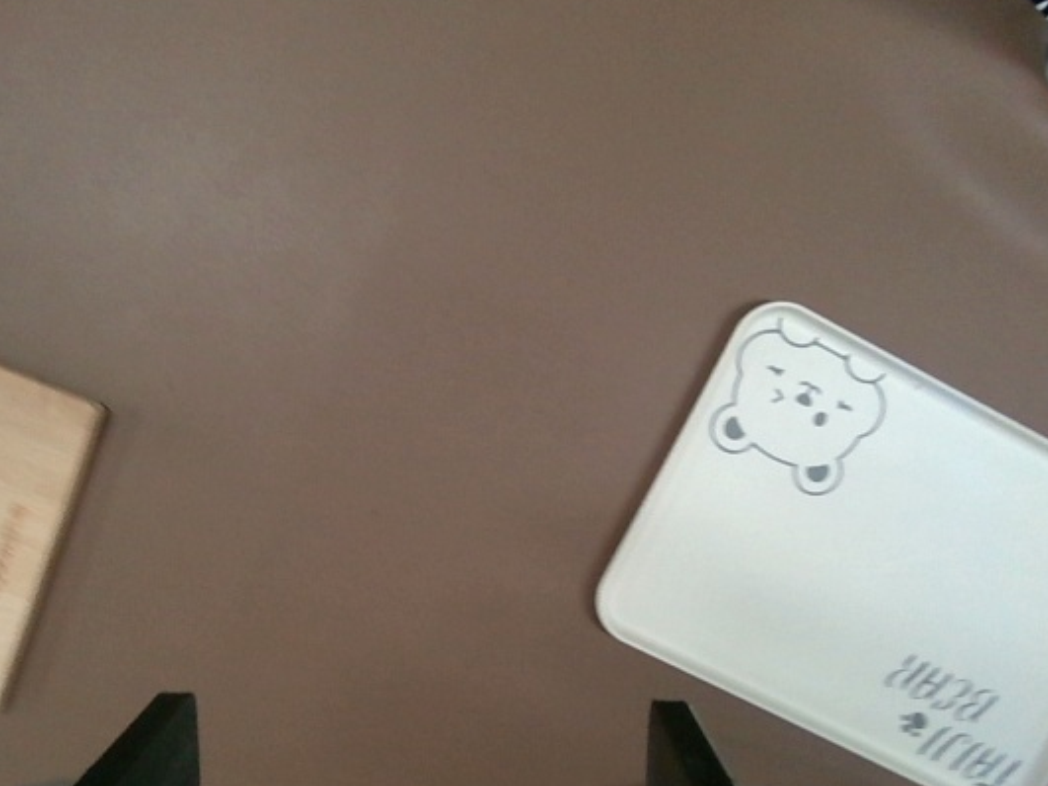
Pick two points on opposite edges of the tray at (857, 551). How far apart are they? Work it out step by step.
Real size ~ 26.8 cm
Edge pixels: (805, 725), (976, 404)
Apparent size = sqrt((976 - 805)**2 + (725 - 404)**2) = 364 px
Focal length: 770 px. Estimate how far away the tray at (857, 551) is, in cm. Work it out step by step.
Depth = focal length * real size / apparent size = 770 * 26.8 / 364 = 56.7 cm
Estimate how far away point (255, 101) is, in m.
0.51
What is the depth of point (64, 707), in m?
0.56
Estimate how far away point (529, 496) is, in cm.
55.1
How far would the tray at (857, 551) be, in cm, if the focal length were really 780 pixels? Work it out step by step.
Depth = focal length * real size / apparent size = 780 * 26.8 / 364 = 57.4 cm
